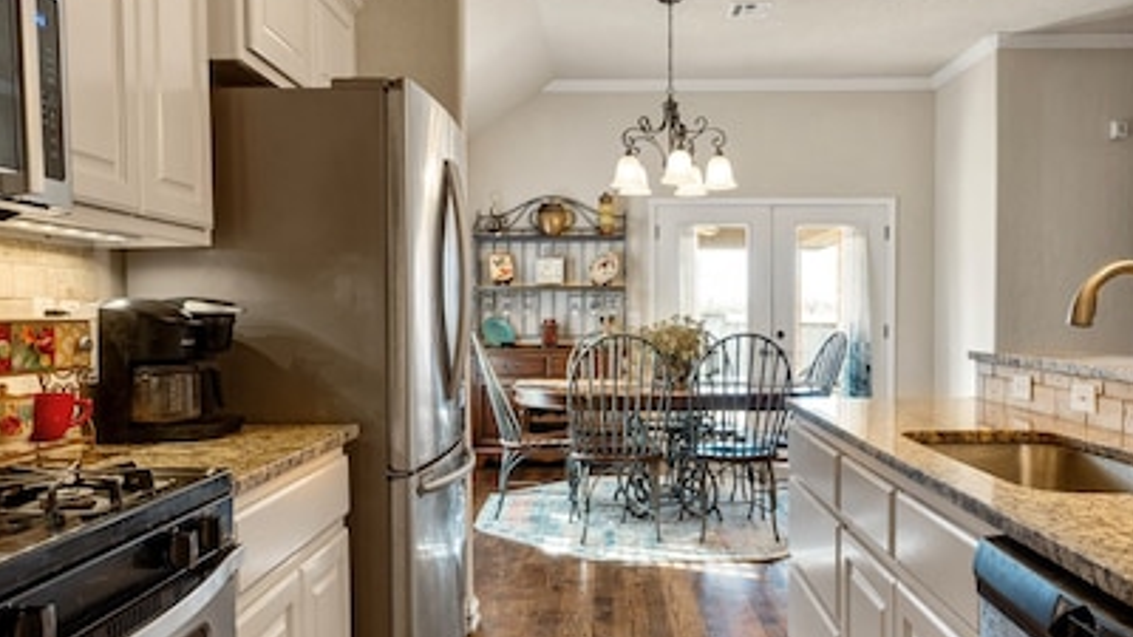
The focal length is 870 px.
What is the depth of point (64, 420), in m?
1.792
